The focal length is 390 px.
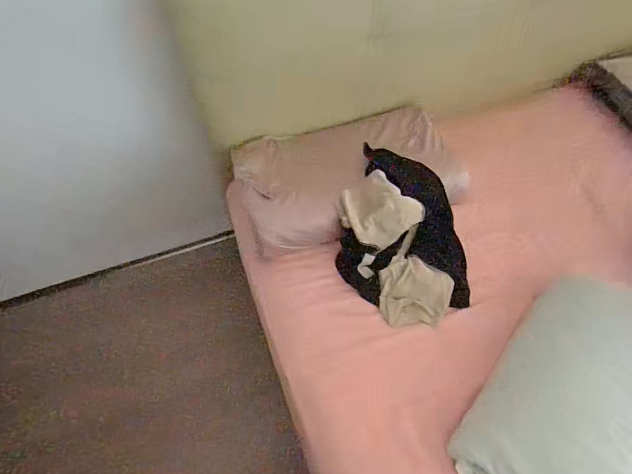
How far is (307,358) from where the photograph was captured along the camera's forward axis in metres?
0.915

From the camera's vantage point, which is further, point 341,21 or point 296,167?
point 341,21

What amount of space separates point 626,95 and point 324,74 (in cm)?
91.3

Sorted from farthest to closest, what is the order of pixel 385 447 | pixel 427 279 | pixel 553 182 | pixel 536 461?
pixel 553 182, pixel 427 279, pixel 385 447, pixel 536 461

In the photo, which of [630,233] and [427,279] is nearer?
[427,279]

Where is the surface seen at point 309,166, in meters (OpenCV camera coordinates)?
(-0.016, -0.185, 1.015)

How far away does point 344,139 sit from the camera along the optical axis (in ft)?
3.521

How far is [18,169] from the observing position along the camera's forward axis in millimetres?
954

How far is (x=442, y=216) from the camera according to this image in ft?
3.228

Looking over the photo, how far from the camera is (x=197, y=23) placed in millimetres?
1073

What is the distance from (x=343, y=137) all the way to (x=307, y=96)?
1.001ft

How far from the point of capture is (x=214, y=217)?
4.164 feet

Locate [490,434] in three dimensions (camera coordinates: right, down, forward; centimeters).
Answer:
(32.5, 36.7, 71.8)

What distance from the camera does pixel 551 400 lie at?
2.328 ft

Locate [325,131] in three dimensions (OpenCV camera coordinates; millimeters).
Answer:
(26, -300, 1100)

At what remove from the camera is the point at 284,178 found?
97.4 cm

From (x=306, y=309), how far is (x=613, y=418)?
623mm

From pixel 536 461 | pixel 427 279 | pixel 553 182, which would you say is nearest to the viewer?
pixel 536 461

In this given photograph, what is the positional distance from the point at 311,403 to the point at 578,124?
1.178m

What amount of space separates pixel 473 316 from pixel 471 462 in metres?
0.306

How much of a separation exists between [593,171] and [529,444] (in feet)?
2.816

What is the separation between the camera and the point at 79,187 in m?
1.052

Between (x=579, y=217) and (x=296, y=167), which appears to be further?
(x=579, y=217)
